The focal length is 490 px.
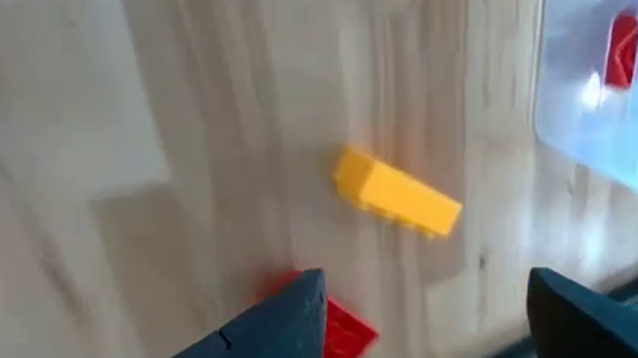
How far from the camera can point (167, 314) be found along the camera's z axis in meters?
0.245

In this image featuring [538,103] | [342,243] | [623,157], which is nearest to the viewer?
[342,243]

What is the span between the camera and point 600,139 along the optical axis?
13.49 inches

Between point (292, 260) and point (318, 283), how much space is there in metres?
0.170

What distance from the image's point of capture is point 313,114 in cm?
24.2

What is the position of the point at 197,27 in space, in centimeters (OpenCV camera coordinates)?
(-4.8, -6.1, 20.9)

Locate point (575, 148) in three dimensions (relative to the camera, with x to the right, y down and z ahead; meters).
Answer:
(0.185, -0.022, 0.333)

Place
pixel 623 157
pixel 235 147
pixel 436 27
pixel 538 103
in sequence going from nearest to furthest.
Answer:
pixel 235 147 < pixel 436 27 < pixel 538 103 < pixel 623 157

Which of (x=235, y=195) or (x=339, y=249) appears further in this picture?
(x=339, y=249)

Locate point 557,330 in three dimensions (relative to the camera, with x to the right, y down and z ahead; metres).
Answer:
(0.044, 0.028, 0.084)

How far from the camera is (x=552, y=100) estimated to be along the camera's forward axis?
30.8 cm

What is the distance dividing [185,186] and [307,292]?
150 mm

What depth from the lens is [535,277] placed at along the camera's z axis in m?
0.096

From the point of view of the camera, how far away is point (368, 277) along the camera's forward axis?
291mm

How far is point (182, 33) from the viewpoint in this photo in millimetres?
207

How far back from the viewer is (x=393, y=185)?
0.245m

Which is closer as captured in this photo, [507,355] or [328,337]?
[328,337]

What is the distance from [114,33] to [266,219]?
0.343 ft

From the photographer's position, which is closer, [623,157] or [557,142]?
[557,142]

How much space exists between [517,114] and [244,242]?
0.607 ft

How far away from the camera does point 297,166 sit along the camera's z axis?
24.8 cm

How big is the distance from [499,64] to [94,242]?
0.753 ft

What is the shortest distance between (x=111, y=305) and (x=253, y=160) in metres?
0.091
